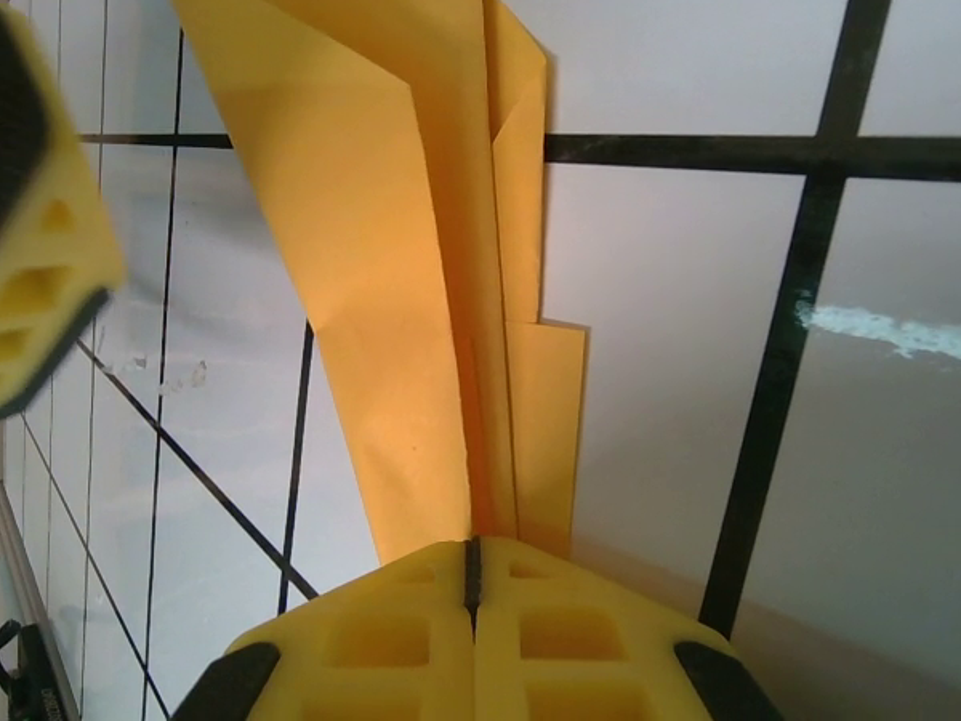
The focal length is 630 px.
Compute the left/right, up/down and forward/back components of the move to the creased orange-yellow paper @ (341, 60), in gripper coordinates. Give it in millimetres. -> It's 20 millimetres to the left, 68 millimetres up and 37 millimetres forward.
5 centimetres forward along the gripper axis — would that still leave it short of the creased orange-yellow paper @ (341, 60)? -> nope
